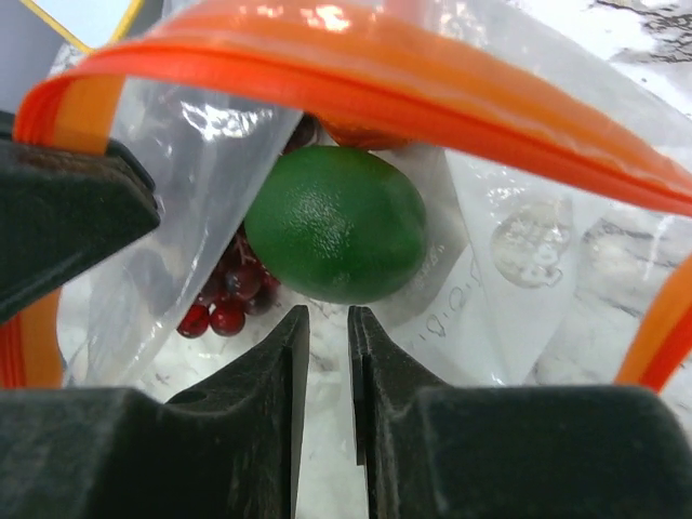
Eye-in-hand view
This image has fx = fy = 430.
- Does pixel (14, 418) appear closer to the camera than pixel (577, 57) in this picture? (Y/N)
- Y
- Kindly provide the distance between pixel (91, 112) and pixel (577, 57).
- I get 0.186 m.
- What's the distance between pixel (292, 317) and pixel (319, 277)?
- Close to 0.032 m.
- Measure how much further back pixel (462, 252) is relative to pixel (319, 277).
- I'd say 0.030 m.
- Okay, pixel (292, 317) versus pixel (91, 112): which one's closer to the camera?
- It looks like pixel (91, 112) is nearer.
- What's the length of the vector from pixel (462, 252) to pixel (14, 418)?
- 0.175 m
